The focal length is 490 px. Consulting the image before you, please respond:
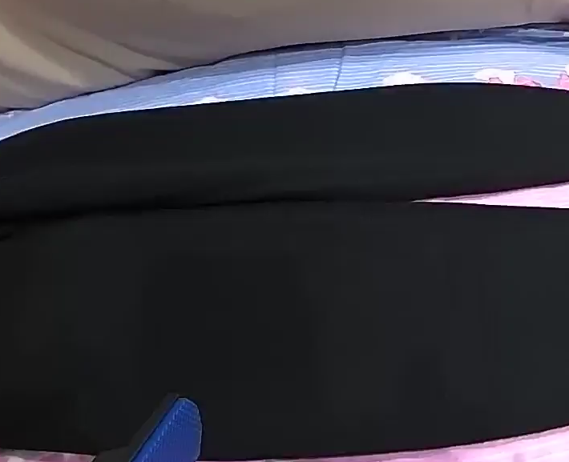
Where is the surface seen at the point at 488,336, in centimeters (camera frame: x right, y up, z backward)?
(9.7, -5.1, -22.0)

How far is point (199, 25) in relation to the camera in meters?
0.46

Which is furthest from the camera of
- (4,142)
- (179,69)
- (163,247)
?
(179,69)

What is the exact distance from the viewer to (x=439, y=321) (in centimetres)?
23.1

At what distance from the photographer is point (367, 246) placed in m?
0.28

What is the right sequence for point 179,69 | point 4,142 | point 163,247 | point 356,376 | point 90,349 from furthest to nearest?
point 179,69
point 4,142
point 163,247
point 90,349
point 356,376

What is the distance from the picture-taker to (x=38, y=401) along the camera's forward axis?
231 mm

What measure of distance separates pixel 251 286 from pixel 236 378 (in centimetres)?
5.7

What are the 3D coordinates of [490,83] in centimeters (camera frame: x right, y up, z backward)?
(17.9, 13.6, -40.4)

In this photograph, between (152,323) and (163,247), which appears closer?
(152,323)

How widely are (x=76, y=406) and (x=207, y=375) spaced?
73 mm

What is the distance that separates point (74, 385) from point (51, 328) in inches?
1.85

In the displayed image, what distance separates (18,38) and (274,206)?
1.379 ft

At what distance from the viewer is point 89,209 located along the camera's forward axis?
1.100ft

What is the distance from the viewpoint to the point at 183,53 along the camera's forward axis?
1.679ft

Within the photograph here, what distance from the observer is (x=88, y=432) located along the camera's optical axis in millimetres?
214

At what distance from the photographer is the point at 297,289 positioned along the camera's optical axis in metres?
0.26

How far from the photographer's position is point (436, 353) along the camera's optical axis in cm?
21.9

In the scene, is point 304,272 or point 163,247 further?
point 163,247

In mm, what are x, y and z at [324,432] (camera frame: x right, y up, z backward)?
(15, -86, -199)

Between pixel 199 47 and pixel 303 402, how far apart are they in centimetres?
41.0

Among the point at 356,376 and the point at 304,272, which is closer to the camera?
the point at 356,376

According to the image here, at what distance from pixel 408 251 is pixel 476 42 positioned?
0.35 metres
